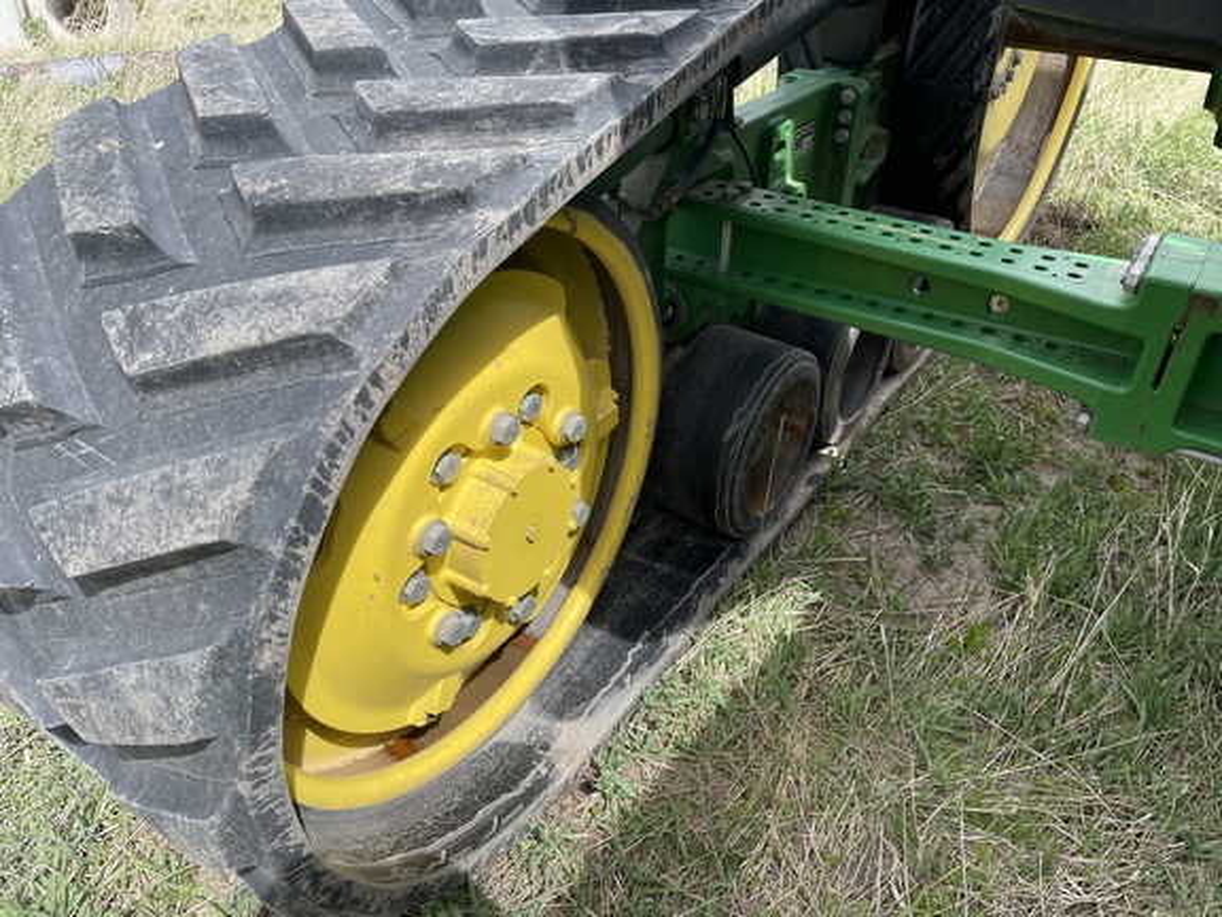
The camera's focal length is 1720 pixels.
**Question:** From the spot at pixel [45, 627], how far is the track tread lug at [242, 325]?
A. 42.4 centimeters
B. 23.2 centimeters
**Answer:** A

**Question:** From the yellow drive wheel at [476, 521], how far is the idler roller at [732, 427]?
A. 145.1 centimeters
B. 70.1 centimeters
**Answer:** B

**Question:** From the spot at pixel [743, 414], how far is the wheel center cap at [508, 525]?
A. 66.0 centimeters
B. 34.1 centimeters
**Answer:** A

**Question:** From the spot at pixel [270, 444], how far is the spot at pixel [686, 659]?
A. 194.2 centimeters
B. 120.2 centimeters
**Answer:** B

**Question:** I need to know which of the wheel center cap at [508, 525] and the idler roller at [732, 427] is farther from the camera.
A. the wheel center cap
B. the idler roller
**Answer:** B

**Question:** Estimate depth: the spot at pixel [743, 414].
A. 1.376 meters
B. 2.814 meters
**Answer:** B

